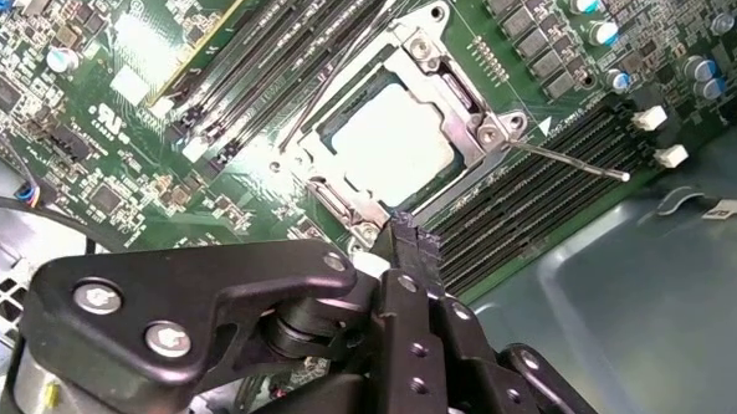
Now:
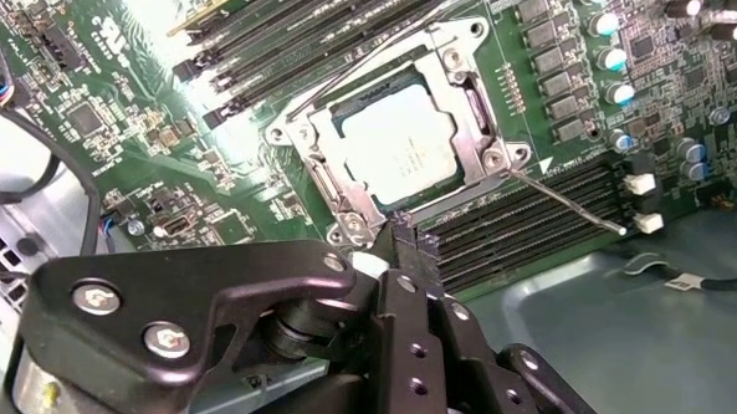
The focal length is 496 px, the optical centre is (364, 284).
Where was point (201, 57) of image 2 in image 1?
[187, 116]
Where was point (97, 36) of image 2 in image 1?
[97, 123]
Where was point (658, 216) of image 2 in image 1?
[679, 147]
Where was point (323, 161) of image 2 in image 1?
[324, 180]
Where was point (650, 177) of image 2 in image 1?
[659, 109]
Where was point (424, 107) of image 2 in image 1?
[405, 103]
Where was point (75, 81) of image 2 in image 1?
[89, 168]
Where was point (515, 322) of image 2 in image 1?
[554, 292]
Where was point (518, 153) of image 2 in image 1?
[514, 122]
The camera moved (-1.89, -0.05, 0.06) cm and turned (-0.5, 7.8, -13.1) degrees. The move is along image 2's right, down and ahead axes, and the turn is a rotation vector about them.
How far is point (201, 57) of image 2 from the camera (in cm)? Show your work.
Match in image 1: (187, 116)
Lens distortion: small
Without the rotation = (187, 116) rotated by (0.5, -7.8, 13.1) degrees = (153, 56)
Parallax in x = 153 - 201 = -48 px
Pixels from centre = 153 - 364 = -211 px
Depth = (focal length * move right - pixels from centre * move ahead) / parallax = (496 * (-1.89) - (-211) * 0.06) / (-48) = (-937.44 - (-12.66)) / (-48) = -924.78 / (-48) = 19.3 cm
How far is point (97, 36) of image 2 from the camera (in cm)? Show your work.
Match in image 1: (97, 123)
Lens distortion: small
Without the rotation = (97, 123) rotated by (0.5, -7.8, 13.1) degrees = (52, 35)
Parallax in x = 52 - 97 = -45 px
Pixels from centre = 52 - 364 = -312 px
Depth = (focal length * move right - pixels from centre * move ahead) / parallax = (496 * (-1.89) - (-312) * 0.06) / (-45) = (-937.44 - (-18.72)) / (-45) = -918.72 / (-45) = 20.4 cm
